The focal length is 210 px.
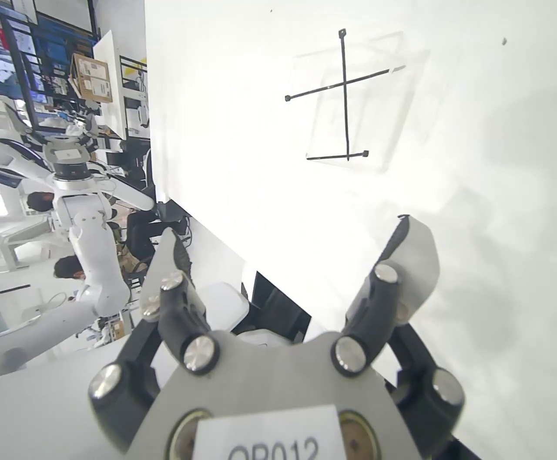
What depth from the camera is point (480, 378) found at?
0.504ft

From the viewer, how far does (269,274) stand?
1.028 ft

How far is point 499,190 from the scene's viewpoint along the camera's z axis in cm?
13.5

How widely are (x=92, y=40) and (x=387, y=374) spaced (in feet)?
17.778

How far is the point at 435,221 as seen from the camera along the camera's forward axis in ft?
0.528

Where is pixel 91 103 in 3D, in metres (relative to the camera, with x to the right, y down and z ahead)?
(-1.134, -0.684, 1.142)

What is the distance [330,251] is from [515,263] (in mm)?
141

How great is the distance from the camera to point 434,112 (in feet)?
0.501

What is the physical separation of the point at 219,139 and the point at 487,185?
0.368 m

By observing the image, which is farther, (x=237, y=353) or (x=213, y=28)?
(x=213, y=28)

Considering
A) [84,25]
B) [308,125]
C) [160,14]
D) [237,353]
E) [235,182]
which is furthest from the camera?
[84,25]

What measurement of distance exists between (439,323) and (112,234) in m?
0.737

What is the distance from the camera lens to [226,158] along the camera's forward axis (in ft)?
1.169

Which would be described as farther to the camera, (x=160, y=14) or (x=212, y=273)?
(x=212, y=273)

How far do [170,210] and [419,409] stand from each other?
80.91 inches

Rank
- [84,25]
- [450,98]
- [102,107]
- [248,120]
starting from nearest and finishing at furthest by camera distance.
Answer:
[450,98]
[248,120]
[102,107]
[84,25]

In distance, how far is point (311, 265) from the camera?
9.99 inches

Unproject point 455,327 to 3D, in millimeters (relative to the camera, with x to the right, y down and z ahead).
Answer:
(142, 89, 160)

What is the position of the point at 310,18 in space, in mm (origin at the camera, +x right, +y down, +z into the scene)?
(30, -214, 210)

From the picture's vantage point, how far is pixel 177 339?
64mm

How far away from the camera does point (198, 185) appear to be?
1.466ft

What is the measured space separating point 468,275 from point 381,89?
169mm

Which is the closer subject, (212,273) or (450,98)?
(450,98)
